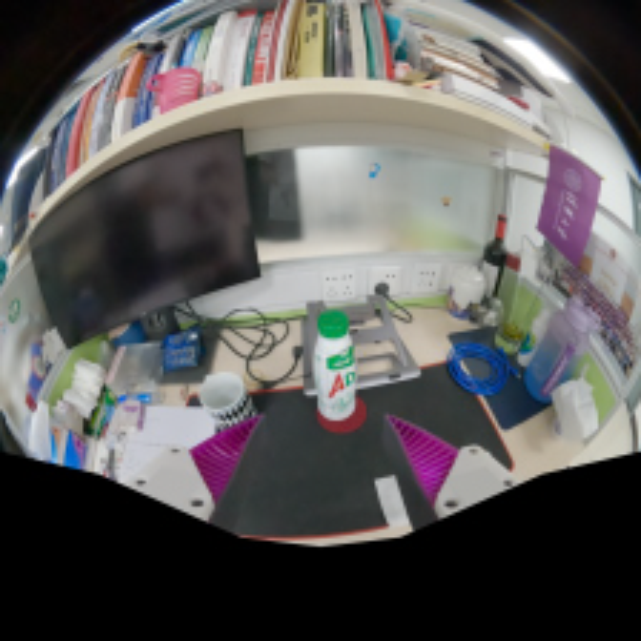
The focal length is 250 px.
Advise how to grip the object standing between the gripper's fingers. close gently around its sides, keeping it upright
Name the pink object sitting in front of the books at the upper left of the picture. a pink mug
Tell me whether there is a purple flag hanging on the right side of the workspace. Yes, a purple flag hangs on the right side.
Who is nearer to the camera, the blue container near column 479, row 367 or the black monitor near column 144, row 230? In the depth comparison of the blue container near column 479, row 367 and the black monitor near column 144, row 230, the closer one is the black monitor.
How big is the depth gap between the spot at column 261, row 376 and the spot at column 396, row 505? The difference in camera distance, the spot at column 261, row 376 minus the spot at column 396, row 505, is 23.0 cm.
